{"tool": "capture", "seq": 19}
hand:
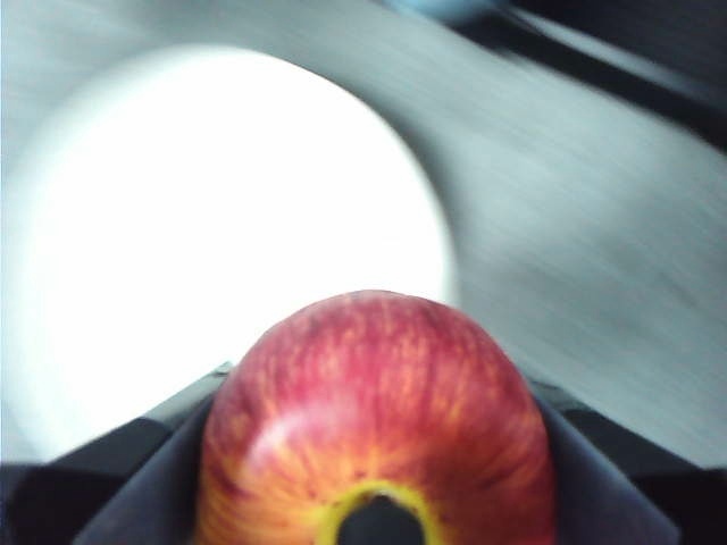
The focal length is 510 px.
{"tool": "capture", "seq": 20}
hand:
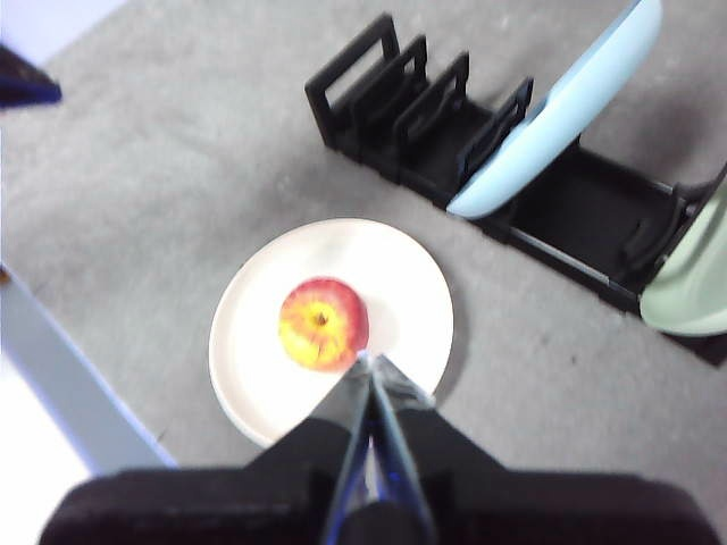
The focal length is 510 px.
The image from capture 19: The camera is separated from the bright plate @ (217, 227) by 239 millimeters.
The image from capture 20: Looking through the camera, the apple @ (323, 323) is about 371 millimeters away.
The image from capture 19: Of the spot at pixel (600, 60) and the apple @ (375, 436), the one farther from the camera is the spot at pixel (600, 60).
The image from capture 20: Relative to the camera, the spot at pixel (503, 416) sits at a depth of 376 millimeters.
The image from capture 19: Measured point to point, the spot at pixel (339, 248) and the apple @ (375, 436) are 152 millimeters apart.
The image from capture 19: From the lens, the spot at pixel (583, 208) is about 209 millimeters away.
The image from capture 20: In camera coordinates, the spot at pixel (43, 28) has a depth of 687 millimeters.
